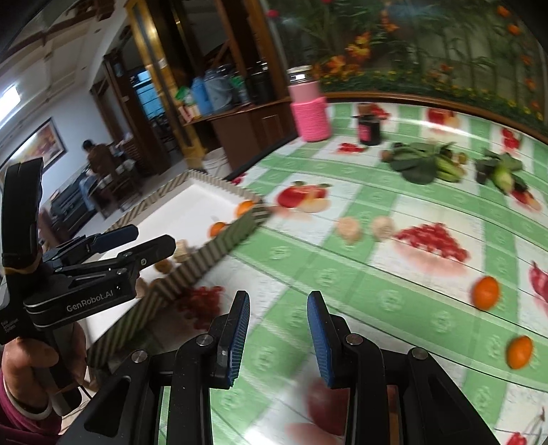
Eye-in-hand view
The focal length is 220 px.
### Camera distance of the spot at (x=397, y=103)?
roughly 90.5 cm

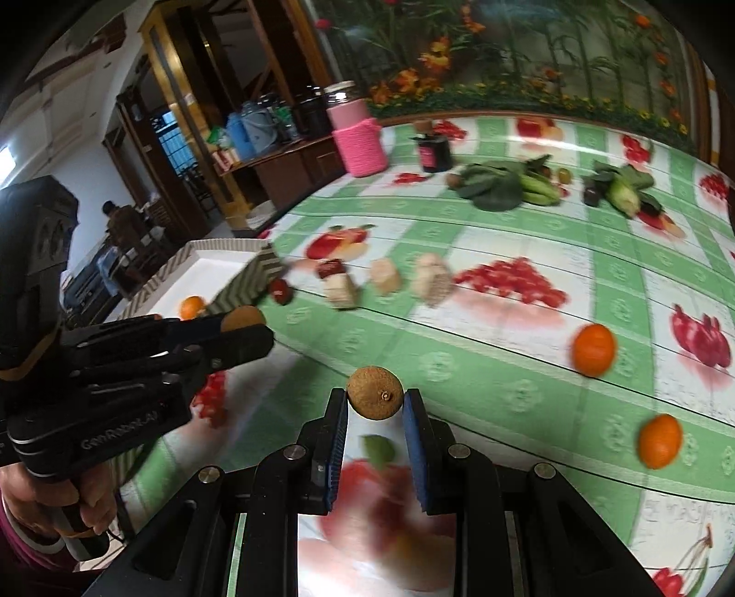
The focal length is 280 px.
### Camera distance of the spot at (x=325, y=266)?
roughly 27.0 cm

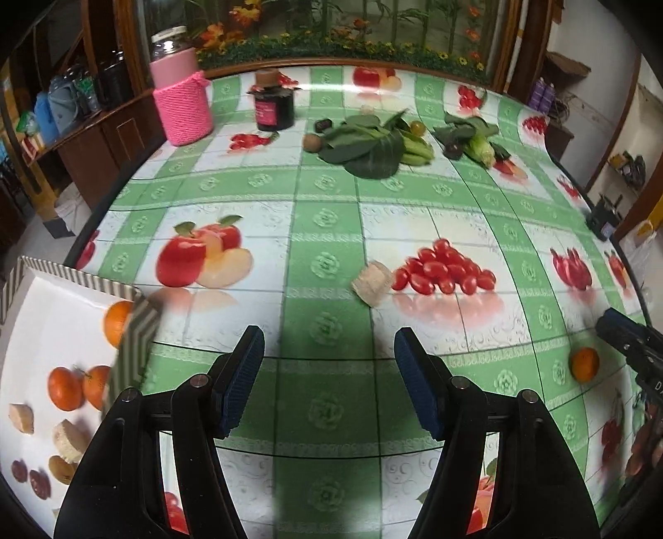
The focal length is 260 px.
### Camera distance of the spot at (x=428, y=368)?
roughly 8.3 cm

